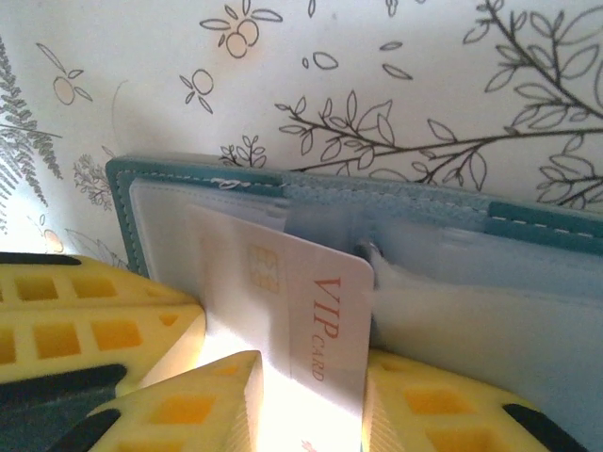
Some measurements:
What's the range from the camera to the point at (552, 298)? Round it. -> approx. 6 centimeters
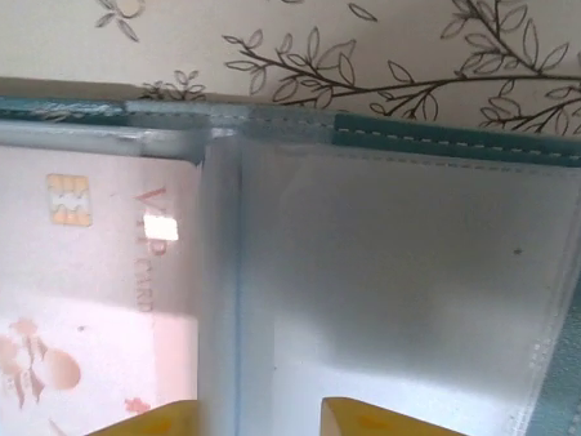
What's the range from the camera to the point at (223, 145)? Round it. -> approx. 10 centimeters
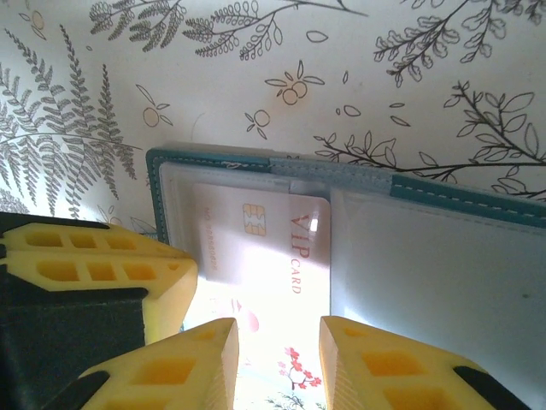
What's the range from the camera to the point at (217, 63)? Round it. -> approx. 11 centimeters
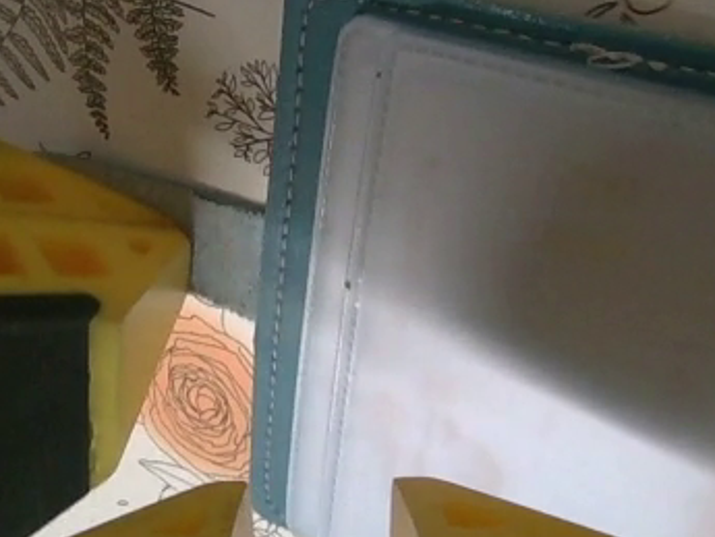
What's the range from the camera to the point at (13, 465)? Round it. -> approx. 11 centimeters
